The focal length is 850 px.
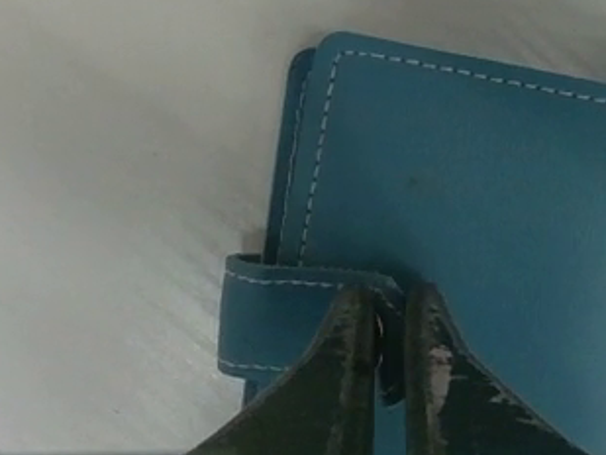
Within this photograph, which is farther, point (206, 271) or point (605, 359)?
point (206, 271)

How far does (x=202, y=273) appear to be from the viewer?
0.563 ft

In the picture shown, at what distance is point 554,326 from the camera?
0.15 meters

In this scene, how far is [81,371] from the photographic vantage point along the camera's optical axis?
0.18 metres

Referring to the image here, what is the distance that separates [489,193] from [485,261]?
0.01 metres

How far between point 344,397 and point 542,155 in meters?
0.07

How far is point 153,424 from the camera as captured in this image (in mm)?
178

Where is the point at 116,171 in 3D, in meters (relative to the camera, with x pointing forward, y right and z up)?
(0.170, -0.036, 0.011)

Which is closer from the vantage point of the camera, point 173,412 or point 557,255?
point 557,255

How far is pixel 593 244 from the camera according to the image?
146mm

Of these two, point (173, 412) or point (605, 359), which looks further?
point (173, 412)

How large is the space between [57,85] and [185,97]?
2.5cm

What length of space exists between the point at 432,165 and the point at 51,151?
75mm

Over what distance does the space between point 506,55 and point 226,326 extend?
0.07 meters

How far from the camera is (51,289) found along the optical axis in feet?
0.58

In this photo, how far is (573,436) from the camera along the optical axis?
0.15 m

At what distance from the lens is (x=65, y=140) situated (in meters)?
0.17

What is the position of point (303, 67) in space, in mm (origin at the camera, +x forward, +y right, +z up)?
(159, 0, 30)

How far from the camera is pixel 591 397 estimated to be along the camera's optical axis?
0.502 feet

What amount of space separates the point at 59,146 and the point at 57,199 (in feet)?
0.03

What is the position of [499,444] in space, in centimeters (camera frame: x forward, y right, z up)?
(7.9, 1.9, -2.0)
